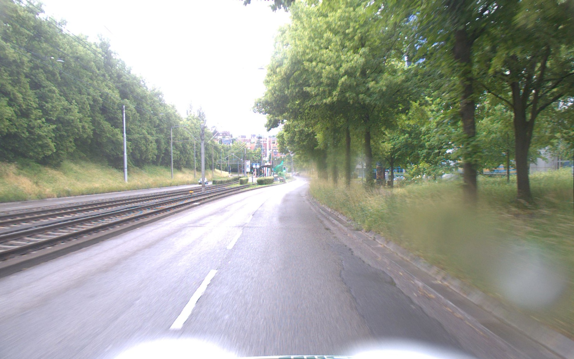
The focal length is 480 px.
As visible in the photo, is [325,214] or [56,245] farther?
[325,214]

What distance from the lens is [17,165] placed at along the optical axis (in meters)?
43.6

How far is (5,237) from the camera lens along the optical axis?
13.3m

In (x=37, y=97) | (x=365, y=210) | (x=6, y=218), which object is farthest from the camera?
(x=37, y=97)

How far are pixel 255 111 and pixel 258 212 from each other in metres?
5.13

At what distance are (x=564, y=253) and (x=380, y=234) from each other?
6431 mm

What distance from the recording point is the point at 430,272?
25.0 ft

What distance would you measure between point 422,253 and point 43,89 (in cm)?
4780

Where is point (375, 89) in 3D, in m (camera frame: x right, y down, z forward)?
(2.82, -2.79, 16.34)

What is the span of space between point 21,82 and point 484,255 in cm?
4560

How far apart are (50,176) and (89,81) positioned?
55.4 ft

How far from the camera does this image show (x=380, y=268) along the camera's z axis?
8.70m

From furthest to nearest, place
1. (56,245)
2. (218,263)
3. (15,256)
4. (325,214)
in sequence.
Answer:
(325,214), (56,245), (15,256), (218,263)

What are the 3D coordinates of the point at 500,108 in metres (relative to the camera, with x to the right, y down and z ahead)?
(12.60, -3.91, 29.12)

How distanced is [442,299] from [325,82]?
37.6 ft

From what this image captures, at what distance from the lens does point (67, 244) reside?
37.8 ft

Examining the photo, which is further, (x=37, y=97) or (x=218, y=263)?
(x=37, y=97)

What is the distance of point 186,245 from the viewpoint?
11.2m

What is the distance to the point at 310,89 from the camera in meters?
18.9

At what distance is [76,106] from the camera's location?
49623 mm

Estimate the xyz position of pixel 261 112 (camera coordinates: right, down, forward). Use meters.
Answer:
(-1.20, -2.45, 19.29)

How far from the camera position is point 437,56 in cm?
984

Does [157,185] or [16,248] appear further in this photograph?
[157,185]
